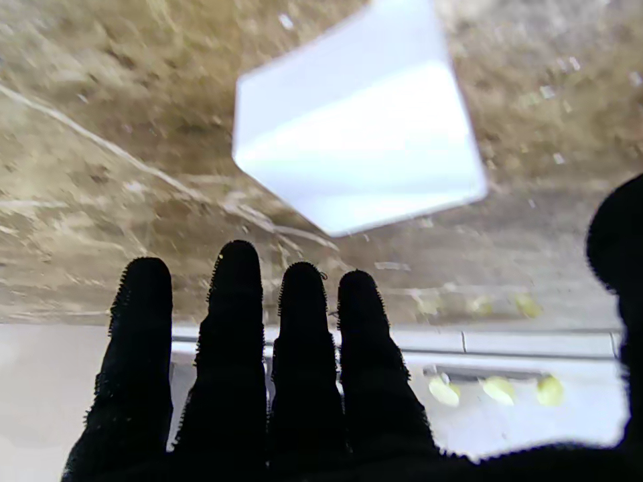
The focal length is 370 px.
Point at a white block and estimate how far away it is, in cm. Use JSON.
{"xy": [352, 144], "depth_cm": 9.4}
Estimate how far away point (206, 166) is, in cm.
15.2
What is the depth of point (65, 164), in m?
0.149
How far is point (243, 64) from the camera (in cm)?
10.7
